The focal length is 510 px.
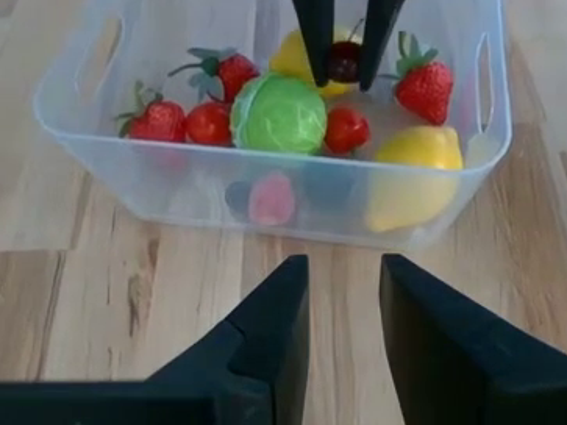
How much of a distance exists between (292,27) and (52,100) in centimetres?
15.6

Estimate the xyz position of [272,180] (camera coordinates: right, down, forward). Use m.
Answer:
(-0.004, -0.014, 0.213)

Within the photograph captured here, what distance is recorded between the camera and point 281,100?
0.247m

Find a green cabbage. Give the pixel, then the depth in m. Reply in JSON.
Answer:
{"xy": [280, 116], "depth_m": 0.244}

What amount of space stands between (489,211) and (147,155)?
17.5cm

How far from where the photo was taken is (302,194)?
0.722 ft

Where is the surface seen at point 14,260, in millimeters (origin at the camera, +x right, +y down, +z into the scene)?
(-140, 25, 271)

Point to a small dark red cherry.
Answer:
[344,63]

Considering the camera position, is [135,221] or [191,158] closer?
[191,158]

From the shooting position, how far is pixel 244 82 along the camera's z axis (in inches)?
11.38

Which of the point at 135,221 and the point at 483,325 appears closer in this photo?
the point at 483,325

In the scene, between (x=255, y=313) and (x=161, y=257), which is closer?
(x=255, y=313)

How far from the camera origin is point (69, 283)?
0.859ft

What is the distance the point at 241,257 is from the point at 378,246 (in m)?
0.070

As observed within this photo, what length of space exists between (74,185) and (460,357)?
269mm

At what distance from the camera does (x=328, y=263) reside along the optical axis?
258 millimetres

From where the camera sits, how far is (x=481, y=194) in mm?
271

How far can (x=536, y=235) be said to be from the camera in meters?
0.257

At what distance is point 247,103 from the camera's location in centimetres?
25.1
